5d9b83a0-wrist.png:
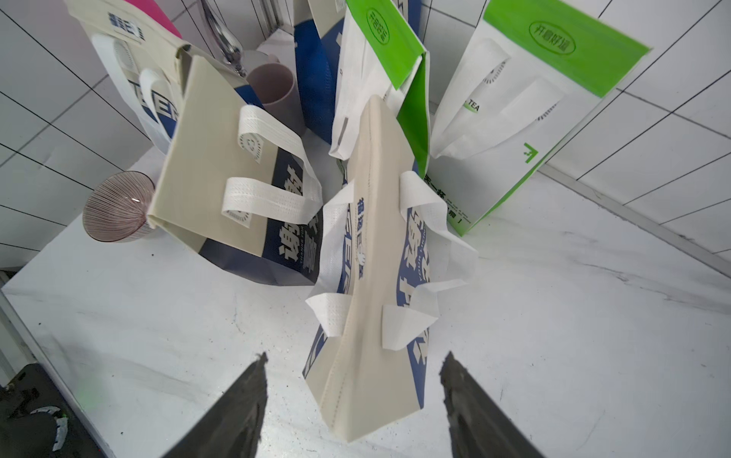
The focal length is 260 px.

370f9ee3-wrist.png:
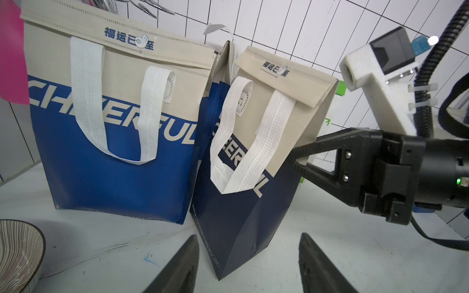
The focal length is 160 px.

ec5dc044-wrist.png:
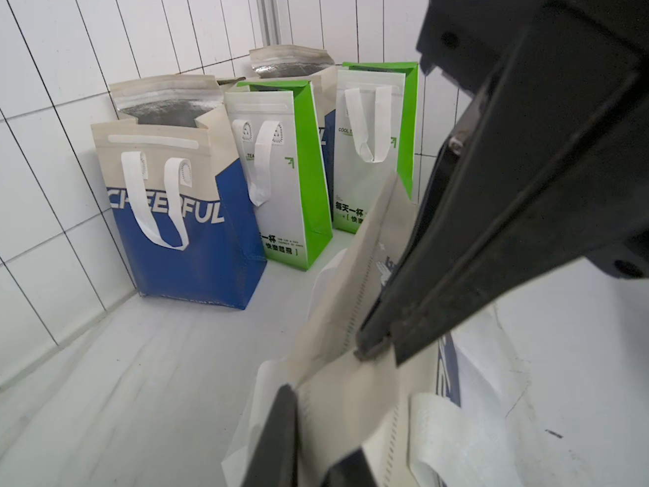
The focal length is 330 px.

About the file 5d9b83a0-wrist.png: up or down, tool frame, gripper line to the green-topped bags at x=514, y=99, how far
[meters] 0.082 metres up relative to the gripper axis.
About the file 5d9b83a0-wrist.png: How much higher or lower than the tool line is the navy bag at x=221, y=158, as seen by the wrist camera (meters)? Around 0.045 metres up, I think.
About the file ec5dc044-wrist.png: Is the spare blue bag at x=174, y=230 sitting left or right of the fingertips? The answer is left.
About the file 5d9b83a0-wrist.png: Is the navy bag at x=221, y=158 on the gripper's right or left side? Left, judging by the image.
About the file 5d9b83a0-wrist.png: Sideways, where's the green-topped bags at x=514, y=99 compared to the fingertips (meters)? 0.142 metres right to line up with the green-topped bags at x=514, y=99.
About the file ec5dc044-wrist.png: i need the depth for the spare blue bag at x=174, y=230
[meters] It's roughly 0.452 metres from the lens.
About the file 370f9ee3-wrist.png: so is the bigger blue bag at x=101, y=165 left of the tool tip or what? yes
